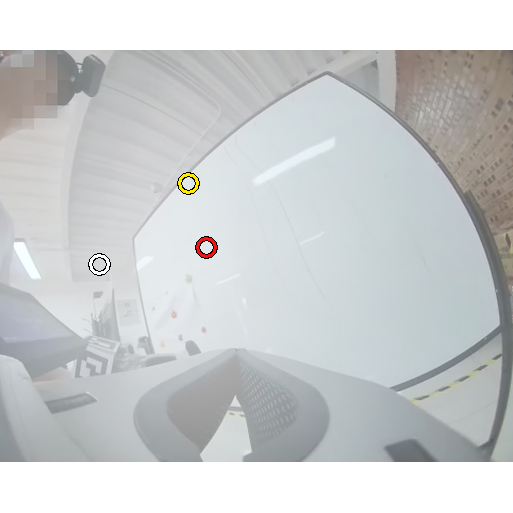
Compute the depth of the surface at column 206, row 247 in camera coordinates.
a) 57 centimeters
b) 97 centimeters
a)
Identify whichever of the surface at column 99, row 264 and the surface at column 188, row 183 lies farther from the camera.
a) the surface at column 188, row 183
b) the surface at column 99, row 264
b)
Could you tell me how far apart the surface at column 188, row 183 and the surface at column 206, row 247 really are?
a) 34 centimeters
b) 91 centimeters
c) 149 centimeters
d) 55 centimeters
a)
